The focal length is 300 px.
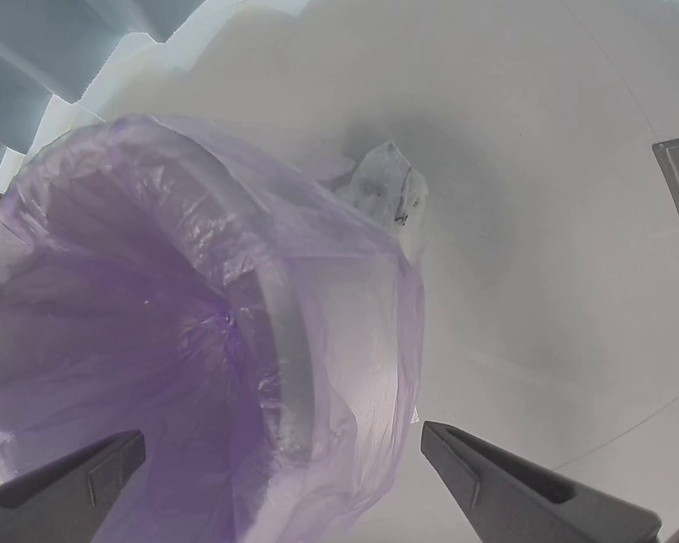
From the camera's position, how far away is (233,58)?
0.386m

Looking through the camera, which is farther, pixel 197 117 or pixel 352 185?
pixel 197 117

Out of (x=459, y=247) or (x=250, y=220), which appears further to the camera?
(x=459, y=247)

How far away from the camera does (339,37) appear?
373 millimetres

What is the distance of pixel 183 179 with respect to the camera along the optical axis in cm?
8.7

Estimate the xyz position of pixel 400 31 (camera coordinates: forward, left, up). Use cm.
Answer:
(36.6, -9.9, 33.9)

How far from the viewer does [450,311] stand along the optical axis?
31.5 cm

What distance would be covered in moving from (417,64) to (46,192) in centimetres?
42.5

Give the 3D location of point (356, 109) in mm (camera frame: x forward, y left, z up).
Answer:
(355, -26, 202)

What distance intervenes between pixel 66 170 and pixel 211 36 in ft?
1.532

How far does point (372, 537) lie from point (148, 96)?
717 mm

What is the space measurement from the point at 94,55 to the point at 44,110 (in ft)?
0.581

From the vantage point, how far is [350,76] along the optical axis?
1.189 ft

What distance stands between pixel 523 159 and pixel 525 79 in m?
0.129

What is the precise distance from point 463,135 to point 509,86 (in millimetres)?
112

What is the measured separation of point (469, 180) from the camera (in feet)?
1.084

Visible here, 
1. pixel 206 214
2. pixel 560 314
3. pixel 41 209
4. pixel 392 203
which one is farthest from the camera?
pixel 560 314

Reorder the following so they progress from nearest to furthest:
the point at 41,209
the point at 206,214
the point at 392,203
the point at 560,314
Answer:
1. the point at 206,214
2. the point at 41,209
3. the point at 392,203
4. the point at 560,314

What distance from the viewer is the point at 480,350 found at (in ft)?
1.004

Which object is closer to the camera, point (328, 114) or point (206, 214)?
point (206, 214)

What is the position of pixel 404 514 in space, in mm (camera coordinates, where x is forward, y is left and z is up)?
(286, -86, -276)

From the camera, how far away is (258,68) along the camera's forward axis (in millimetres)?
378

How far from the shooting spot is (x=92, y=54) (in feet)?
1.138
